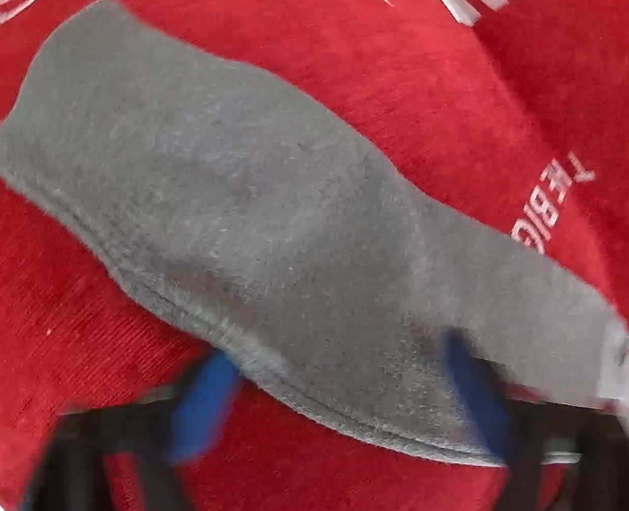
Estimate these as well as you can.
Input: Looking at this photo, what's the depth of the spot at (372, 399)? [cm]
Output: 8.9
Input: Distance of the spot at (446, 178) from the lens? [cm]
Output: 13.1
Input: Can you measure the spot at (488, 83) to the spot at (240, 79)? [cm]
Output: 17.4
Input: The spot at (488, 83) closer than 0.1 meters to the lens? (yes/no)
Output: no
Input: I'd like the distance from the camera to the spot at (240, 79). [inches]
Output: 3.8
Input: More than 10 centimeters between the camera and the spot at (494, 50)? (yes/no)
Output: yes
